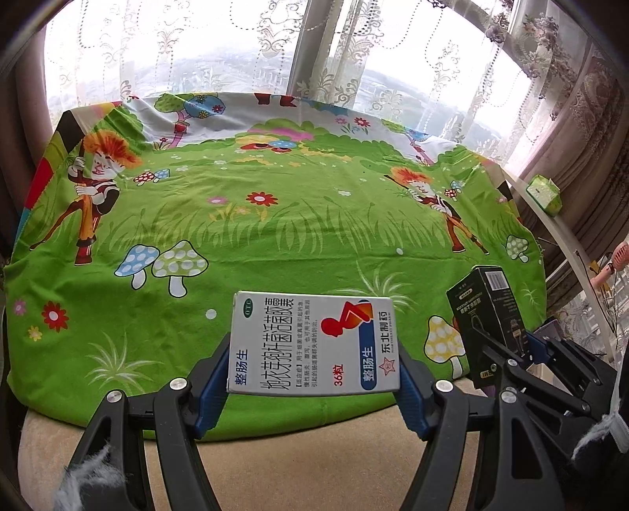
Question: What's the depth to the surface at (211, 290)?
1. 5 centimeters 2. 2 centimeters 3. 10 centimeters 4. 21 centimeters
Answer: 4. 21 centimeters

Question: Let me know whether the surface at (354, 465) is farther from the camera than 10 centimeters.
1. No 2. Yes
Answer: 2. Yes

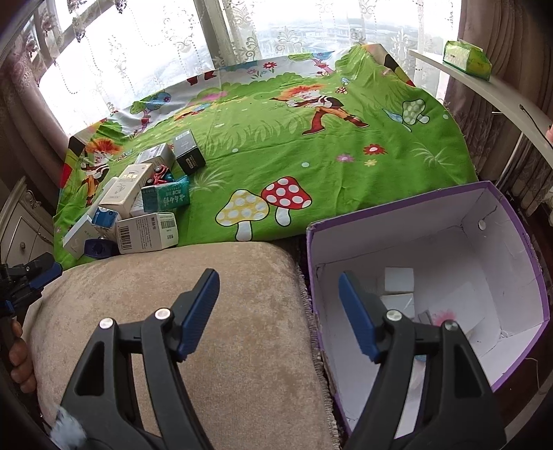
Question: What's the depth to the surface at (389, 299)?
1. 98 centimeters 2. 10 centimeters 3. 22 centimeters 4. 46 centimeters
Answer: 3. 22 centimeters

Question: Let me know whether the surface at (354, 221) is farther from the camera than 15 centimeters.
1. No 2. Yes
Answer: 2. Yes

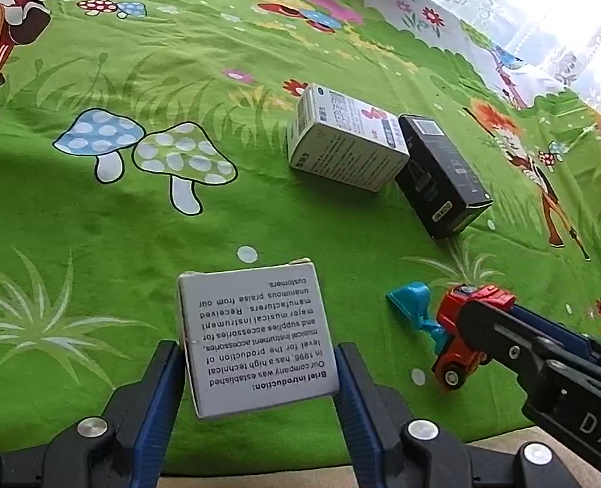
Question: What's the depth to the surface at (487, 160)?
1. 41 centimeters 2. 70 centimeters
Answer: 1. 41 centimeters

Question: Let me know whether the surface at (405, 94) is farther from the camera than 20 centimeters.
1. No 2. Yes
Answer: 2. Yes

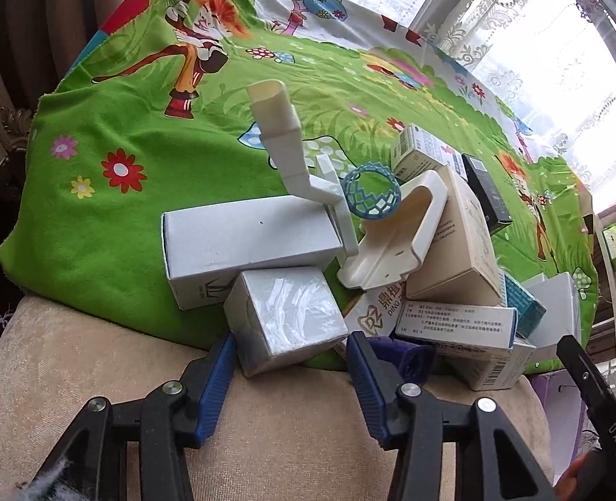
Question: What's the depth to the surface at (436, 326)?
1. 20 centimeters 2. 14 centimeters 3. 29 centimeters 4. 41 centimeters
Answer: 2. 14 centimeters

Question: Let me know whether the surface at (141, 257) is farther from the camera than 7 centimeters.
1. Yes 2. No
Answer: 1. Yes

